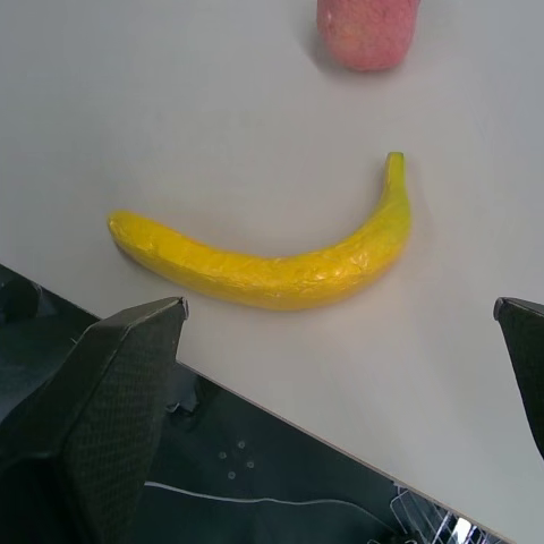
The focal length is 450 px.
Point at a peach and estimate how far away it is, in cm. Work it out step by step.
Pixel: (366, 33)
Endpoints: (322, 35), (413, 35)
Apparent size = 413 - 322 = 91 px
Physical size ~ 5.3 cm
Depth = focal length * physical size / apparent size = 450 * 5.3 / 91 = 26.2 cm
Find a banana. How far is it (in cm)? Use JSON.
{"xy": [323, 277], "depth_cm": 20.0}
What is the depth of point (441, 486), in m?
0.19
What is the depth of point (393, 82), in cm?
27.6
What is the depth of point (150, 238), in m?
0.21
